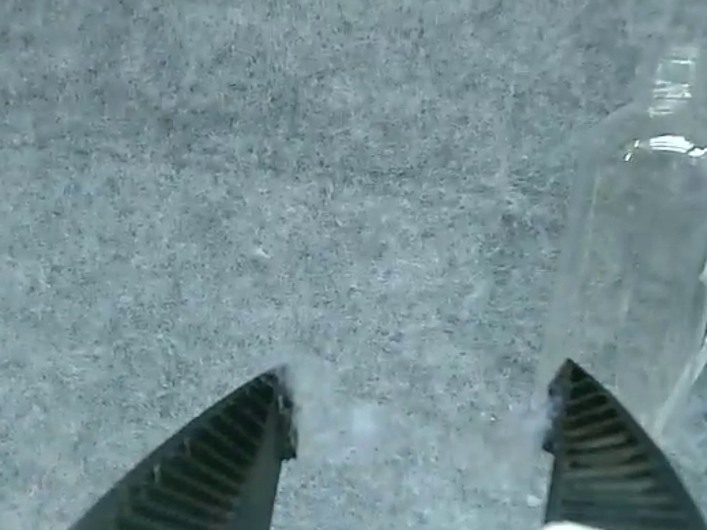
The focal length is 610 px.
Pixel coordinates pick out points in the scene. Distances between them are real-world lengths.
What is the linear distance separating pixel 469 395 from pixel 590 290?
0.174ft

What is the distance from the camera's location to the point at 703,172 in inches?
7.69

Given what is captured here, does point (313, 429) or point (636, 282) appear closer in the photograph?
point (636, 282)

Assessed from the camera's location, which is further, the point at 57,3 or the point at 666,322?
the point at 57,3

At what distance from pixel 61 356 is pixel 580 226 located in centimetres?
19.7

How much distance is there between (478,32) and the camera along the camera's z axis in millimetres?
203

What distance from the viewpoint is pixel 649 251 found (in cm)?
20.0

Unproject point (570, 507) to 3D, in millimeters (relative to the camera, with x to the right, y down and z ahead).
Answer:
(31, 34, 87)

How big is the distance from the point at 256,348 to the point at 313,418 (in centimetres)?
3.3

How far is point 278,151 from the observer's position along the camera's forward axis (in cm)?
21.7

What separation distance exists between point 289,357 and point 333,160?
7.2 centimetres

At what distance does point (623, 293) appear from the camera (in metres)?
0.202

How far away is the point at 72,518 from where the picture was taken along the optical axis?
0.243 meters

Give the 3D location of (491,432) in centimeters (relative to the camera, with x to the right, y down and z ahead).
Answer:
(4.7, 5.8, 21.3)

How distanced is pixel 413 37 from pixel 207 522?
168 mm

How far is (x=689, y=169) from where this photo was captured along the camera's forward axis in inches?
7.71

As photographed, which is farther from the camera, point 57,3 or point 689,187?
point 57,3

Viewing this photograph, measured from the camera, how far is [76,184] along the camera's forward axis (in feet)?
0.757

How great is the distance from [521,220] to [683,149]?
0.052 meters

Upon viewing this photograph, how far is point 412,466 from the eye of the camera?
0.716 feet

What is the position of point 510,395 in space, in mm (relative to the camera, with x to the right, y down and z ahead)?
(53, 45, 211)
